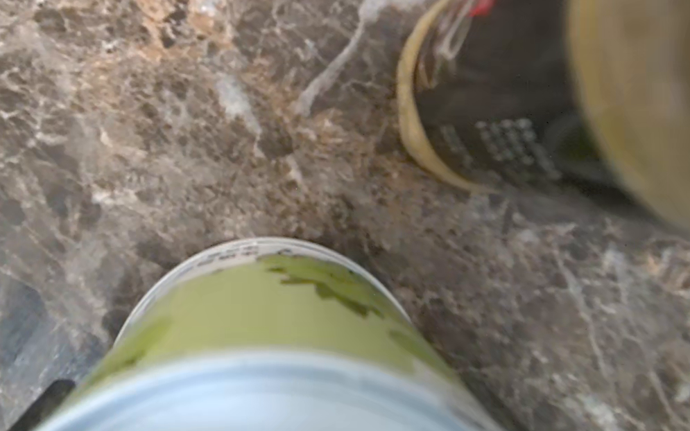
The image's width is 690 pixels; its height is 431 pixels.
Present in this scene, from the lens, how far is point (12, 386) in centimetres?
10.5

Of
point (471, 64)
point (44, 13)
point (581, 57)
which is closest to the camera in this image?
point (581, 57)

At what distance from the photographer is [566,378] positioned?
0.120 m

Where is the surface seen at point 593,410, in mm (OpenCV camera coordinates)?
(53, 39, 121)

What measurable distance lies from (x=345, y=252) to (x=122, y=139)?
0.189ft

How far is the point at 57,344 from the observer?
0.345ft

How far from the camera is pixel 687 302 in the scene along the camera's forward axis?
0.397 ft

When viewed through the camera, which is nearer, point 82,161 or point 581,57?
point 581,57

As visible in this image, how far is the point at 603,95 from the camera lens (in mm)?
39

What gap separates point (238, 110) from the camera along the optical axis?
0.341 ft

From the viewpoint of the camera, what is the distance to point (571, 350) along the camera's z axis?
0.119 m

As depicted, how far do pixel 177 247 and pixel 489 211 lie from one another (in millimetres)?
72

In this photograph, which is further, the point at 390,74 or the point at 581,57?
the point at 390,74

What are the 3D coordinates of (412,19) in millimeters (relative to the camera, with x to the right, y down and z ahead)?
(15, -42, 106)

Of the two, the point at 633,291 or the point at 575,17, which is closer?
the point at 575,17

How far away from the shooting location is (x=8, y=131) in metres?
0.098

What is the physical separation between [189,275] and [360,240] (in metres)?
0.039

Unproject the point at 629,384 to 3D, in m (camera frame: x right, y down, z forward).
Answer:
(0.061, 0.033, 0.121)

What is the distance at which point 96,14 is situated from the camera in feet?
0.318

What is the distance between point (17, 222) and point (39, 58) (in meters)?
0.037

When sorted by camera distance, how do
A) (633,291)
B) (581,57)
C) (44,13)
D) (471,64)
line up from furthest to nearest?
(633,291) > (44,13) > (471,64) > (581,57)

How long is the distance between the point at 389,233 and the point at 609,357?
5.4cm
